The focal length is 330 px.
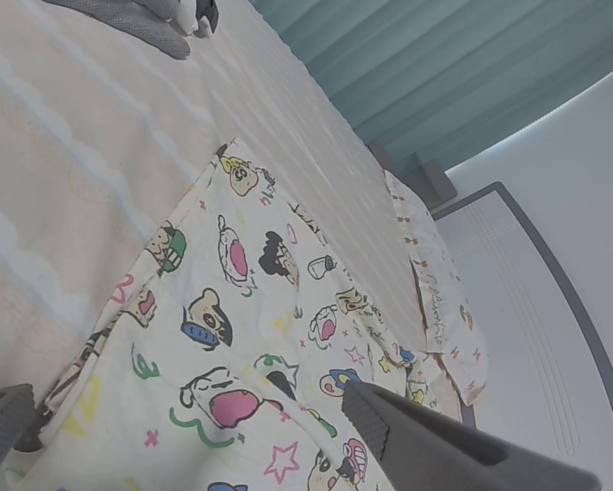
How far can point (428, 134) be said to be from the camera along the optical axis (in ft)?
5.632

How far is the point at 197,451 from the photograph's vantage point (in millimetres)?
124

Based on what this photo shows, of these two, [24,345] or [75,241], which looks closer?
[24,345]

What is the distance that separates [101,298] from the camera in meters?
0.134

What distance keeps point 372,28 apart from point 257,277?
1.483m

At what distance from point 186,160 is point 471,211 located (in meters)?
1.541

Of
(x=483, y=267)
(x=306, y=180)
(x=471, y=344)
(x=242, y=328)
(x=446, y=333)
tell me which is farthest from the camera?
(x=483, y=267)

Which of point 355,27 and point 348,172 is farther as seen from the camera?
point 355,27

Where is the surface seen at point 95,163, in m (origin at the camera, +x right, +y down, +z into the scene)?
(-0.120, -0.049, 0.160)

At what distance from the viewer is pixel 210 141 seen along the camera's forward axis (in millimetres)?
284

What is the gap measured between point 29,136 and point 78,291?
0.299 feet

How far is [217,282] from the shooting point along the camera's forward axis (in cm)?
21.6

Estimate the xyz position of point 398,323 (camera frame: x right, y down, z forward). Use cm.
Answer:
(16.7, 13.6, 60.2)

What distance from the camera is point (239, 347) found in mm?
208

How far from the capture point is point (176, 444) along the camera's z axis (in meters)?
0.116

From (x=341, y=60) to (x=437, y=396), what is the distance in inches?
53.12

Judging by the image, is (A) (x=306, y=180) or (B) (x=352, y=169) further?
(B) (x=352, y=169)

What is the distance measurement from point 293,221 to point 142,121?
180 millimetres

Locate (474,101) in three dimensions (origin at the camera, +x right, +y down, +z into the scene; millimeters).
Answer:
(885, -682, 1587)

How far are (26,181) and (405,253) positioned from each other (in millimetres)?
938

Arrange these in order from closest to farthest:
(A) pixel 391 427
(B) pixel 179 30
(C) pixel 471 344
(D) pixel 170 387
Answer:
(A) pixel 391 427 → (D) pixel 170 387 → (B) pixel 179 30 → (C) pixel 471 344

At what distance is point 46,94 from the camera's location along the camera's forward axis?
14.4 centimetres

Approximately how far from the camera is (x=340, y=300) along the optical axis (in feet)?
1.271
